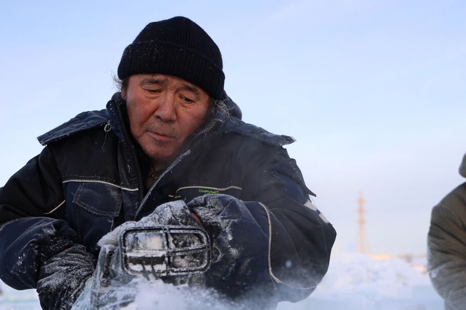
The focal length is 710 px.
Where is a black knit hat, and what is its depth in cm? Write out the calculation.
Position in the image: (176, 55)
Edge pixels: (129, 44), (222, 66)
Span in pixels = √((222 - 129)² + (66 - 44)²) = 96 px
Real span ≈ 21.9 cm
Distance = focal length · real span / span in pixels = 710 · 21.9 / 96 = 162.0 cm
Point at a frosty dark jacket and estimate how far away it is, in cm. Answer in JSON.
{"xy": [118, 193], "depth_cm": 162.6}
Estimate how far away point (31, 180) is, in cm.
165.8
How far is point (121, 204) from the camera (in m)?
1.624
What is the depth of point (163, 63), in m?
1.594
